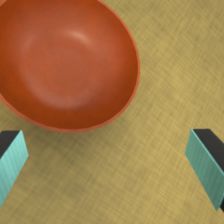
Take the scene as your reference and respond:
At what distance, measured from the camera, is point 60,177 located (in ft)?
0.656

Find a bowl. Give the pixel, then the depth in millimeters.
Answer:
(60,62), 218 millimeters

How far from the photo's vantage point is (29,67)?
20.3cm

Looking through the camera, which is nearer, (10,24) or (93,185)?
(10,24)

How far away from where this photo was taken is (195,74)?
30.1 centimetres

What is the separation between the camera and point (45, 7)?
0.199m

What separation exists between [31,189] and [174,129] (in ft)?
0.632

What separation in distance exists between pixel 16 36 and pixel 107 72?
0.104 meters

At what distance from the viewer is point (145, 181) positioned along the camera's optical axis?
0.236m

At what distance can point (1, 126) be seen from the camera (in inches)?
7.39

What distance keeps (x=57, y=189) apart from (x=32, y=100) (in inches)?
3.76

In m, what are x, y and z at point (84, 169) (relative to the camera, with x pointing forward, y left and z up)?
(0.211, 0.031, -0.065)

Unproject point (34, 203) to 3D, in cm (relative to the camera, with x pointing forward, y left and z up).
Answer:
(18.7, 7.7, -9.1)

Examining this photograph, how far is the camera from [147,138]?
248mm

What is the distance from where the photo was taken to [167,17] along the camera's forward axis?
0.987 ft

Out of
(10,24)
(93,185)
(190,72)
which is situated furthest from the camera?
(190,72)

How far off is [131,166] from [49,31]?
0.186m

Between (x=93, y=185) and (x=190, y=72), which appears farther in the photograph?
(x=190, y=72)
